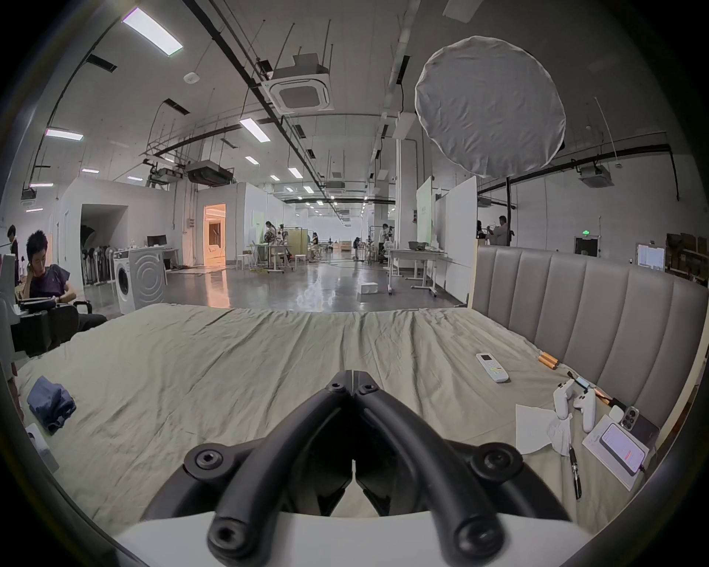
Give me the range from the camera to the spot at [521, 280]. approximately 66.1 cm
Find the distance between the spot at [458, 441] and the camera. approximately 28.2 cm
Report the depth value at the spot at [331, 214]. approximately 734.9 cm
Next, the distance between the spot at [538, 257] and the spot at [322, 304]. approximately 261.2 cm
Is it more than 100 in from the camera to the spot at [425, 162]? yes
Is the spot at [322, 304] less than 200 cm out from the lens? no
